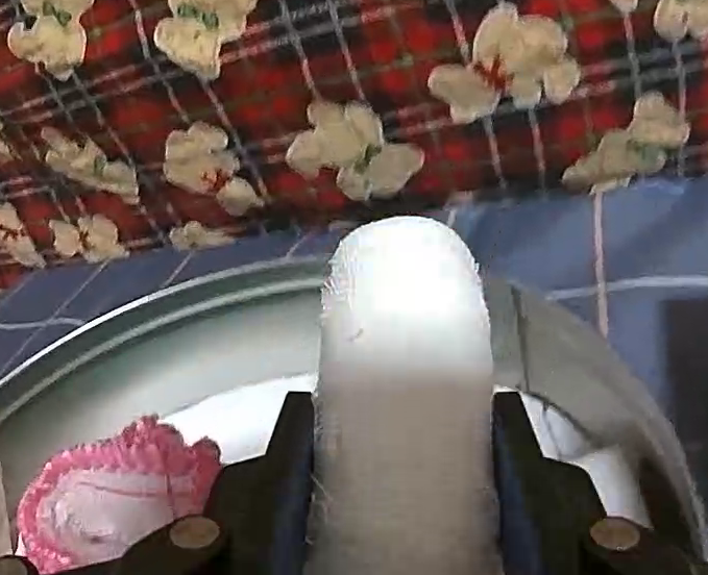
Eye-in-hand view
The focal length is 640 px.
Which lies at the greater depth: the point at x=629, y=488 or the point at x=621, y=21?
The point at x=621, y=21
Which lies at the greater depth: the point at x=184, y=524 or the point at x=498, y=16?
The point at x=498, y=16
Which lies at the greater depth: the point at x=17, y=265 or the point at x=178, y=383?
The point at x=17, y=265
what is distance of the point at x=407, y=16 to the camera
Approx. 30 cm
